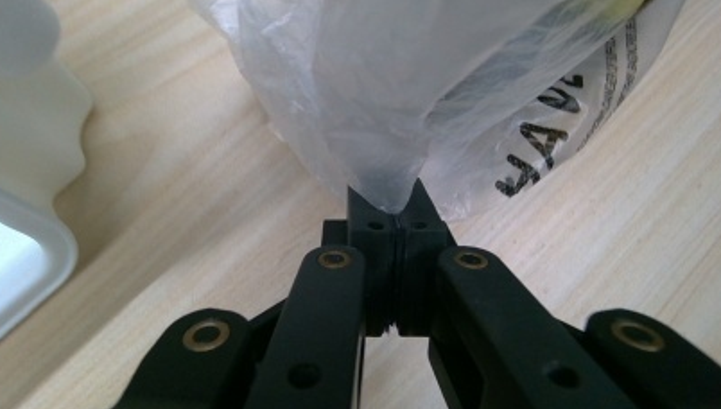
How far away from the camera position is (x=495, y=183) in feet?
0.437

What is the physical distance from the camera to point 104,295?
115mm

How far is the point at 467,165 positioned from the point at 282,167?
6.0 cm

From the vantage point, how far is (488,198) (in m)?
0.134

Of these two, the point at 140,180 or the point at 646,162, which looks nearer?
the point at 140,180

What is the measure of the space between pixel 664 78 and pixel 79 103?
21.5 centimetres

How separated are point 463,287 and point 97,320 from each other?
4.23 inches

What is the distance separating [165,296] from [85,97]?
67 mm

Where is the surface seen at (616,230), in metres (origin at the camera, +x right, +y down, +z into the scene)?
(0.093, 0.009, 0.142)

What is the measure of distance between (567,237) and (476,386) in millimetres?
92

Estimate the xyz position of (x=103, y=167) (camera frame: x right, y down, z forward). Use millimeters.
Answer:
(-82, -12, 122)

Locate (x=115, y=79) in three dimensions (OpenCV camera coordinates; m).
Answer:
(-0.083, -0.042, 0.128)

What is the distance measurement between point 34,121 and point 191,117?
1.78 inches

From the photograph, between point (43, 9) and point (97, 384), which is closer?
point (43, 9)

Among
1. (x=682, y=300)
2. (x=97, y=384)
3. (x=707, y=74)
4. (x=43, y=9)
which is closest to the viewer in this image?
(x=43, y=9)

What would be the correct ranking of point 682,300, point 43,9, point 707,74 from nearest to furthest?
point 43,9
point 682,300
point 707,74

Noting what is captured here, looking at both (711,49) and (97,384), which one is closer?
(97,384)

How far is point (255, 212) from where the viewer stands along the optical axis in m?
0.126

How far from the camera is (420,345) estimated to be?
0.124 meters

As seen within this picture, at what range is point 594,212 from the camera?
0.143 m

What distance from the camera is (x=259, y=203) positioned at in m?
0.126

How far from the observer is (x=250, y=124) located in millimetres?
131

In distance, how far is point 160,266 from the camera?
4.66 inches
